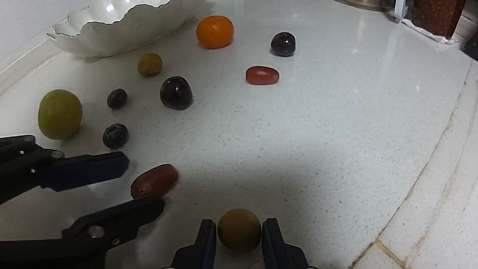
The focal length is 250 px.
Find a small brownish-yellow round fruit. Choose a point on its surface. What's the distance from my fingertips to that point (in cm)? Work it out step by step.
Where the fingertips would meet: at (240, 227), depth ≈ 12.9 cm
Small brownish-yellow round fruit: at (238, 230), depth ≈ 11.6 cm
Ahead = object depth - fingertip depth = 11.6 - 12.9 = -1.3 cm
Right of the fingertips ≈ -0.1 cm
Down from the fingertips ≈ -0.2 cm
Total distance = √(ahead² + right² + down²) = √((-1.3)² + (-0.1)² + (-0.2)²) = 1.3 cm
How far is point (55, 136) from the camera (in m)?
0.19
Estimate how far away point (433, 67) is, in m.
0.23
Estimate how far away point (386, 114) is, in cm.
18.4
